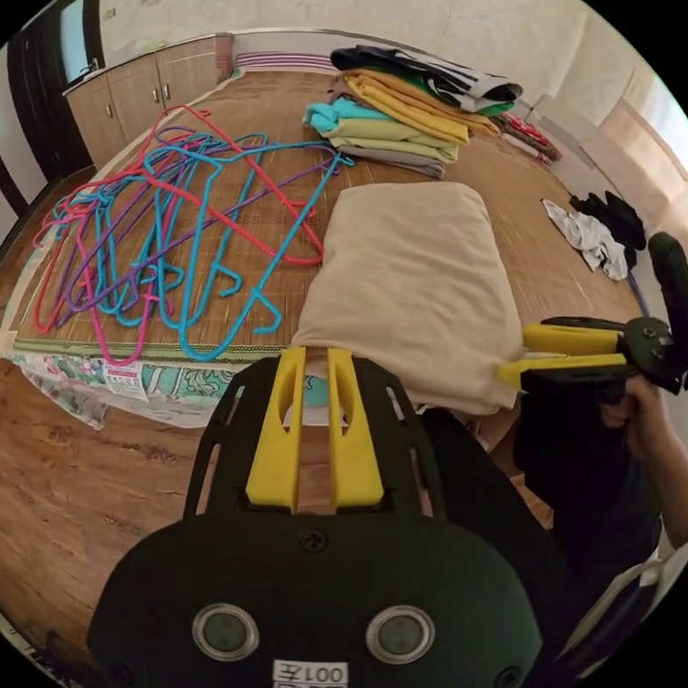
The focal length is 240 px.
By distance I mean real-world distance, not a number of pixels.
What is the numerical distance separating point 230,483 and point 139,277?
27.6cm

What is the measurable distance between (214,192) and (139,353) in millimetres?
273

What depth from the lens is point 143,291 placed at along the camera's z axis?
0.694ft

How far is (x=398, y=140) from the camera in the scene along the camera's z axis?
0.389 m

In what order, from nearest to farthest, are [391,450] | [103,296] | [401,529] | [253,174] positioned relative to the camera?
[401,529] → [391,450] → [103,296] → [253,174]

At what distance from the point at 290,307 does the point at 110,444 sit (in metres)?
0.947

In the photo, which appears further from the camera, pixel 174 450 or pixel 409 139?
pixel 174 450

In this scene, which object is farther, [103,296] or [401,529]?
[103,296]

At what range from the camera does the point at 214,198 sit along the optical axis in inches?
11.68

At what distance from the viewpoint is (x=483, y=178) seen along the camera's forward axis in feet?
1.806

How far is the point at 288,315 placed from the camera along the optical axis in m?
0.239

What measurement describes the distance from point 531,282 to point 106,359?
0.588m

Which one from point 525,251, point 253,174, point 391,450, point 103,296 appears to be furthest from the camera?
point 525,251

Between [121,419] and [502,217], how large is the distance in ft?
4.299

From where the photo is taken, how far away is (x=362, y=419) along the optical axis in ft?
0.272

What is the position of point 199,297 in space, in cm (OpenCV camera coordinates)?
(-15.0, -5.1, 22.5)

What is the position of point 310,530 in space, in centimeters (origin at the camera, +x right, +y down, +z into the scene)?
(-0.7, 4.3, 4.7)

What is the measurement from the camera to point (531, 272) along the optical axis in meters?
0.352

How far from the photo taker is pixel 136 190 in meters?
0.288

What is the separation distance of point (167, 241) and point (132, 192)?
224 millimetres

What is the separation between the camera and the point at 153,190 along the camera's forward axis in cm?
28.8

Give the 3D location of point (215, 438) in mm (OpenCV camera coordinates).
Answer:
(-42, 31, 70)
